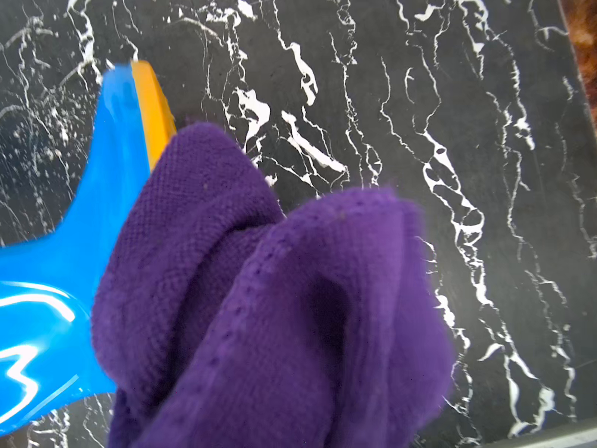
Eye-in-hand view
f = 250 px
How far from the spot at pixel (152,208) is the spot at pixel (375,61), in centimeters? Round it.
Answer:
About 23 centimeters apart.
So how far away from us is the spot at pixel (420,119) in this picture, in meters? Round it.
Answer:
It's roughly 0.23 meters from the lens.
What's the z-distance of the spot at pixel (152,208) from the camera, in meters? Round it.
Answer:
Looks like 0.06 meters.
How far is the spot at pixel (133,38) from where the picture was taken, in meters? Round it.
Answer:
It's roughly 0.22 meters from the lens.
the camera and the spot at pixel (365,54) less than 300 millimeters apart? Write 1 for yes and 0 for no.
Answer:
1
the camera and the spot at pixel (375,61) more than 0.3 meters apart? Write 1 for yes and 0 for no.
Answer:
0
